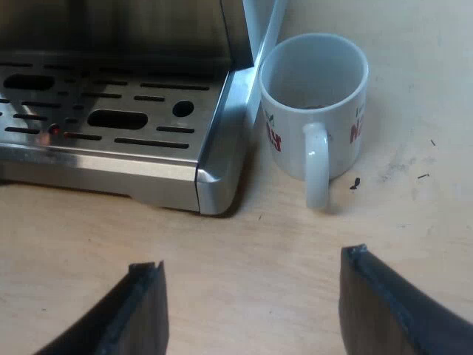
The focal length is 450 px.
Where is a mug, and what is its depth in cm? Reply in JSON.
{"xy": [314, 111], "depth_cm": 31.4}
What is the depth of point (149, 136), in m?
0.374
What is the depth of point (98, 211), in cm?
40.8
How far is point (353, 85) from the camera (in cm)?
35.8
